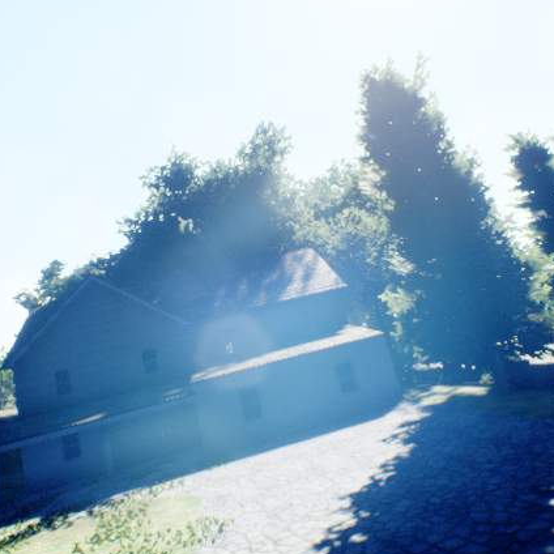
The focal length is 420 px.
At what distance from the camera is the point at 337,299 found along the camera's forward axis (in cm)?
2771

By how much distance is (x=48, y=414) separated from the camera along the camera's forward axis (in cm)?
2241

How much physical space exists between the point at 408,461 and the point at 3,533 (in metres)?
14.4

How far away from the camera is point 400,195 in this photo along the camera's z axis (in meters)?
19.0

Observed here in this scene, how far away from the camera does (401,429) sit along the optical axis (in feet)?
51.2

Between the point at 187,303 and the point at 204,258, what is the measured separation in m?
8.54

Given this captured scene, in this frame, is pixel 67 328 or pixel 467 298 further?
pixel 67 328

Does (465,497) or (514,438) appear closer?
(465,497)

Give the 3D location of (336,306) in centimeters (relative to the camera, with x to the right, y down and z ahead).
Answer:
(384, 187, 2760)

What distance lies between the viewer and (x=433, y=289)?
1834cm

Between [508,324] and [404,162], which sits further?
[404,162]

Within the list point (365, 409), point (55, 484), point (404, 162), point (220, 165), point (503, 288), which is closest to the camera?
point (503, 288)

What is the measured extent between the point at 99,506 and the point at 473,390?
1629cm

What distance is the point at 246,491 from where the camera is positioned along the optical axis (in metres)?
12.7

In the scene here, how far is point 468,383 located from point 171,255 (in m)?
30.0

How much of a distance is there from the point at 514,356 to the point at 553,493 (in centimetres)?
1165

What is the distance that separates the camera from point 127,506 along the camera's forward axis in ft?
47.9

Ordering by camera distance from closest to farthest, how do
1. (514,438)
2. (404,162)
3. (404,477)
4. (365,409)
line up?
(404,477), (514,438), (404,162), (365,409)

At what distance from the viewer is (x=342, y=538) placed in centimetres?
815

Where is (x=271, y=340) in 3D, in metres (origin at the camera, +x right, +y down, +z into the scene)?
(-0.42, 3.94, 26.52)

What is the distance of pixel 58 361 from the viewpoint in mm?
24523

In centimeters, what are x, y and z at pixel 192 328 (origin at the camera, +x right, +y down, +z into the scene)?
(-528, 316, 2601)

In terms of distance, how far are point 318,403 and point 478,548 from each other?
14637 millimetres
